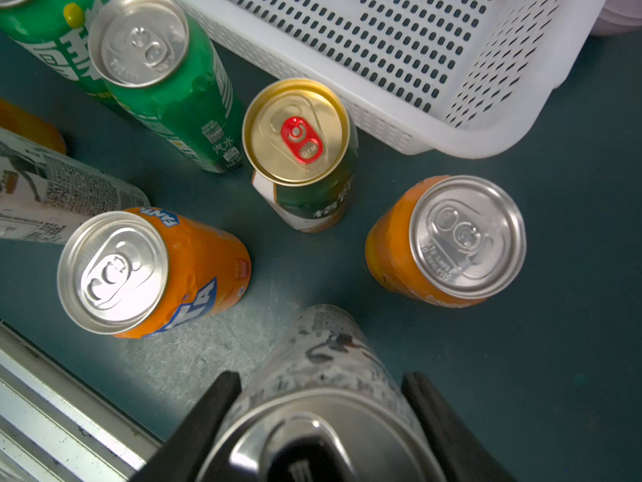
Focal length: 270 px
Operator: Need depth of the point at column 21, row 274 from the camera. I need it in centimeters.
Robot: Roughly 24.5 cm from the viewpoint.
Operator: Need depth of the point at column 392, row 374 from the camera. I need it in centimeters.
Robot: Roughly 23.5 cm from the viewpoint.
Operator: Need depth of the point at column 503, row 96 from the camera. I need it in centimeters.
Robot: Roughly 16.7 cm from the viewpoint.
Operator: Need depth of the point at column 88, row 15 from the camera. I need it in centimeters.
Robot: Roughly 16.5 cm from the viewpoint.
Operator: Need depth of the point at column 623, row 40 from the camera. I need it in centimeters.
Robot: Roughly 27.1 cm from the viewpoint.
Operator: Need depth of the point at column 108, row 337 from the camera. I need it in centimeters.
Robot: Roughly 23.8 cm from the viewpoint.
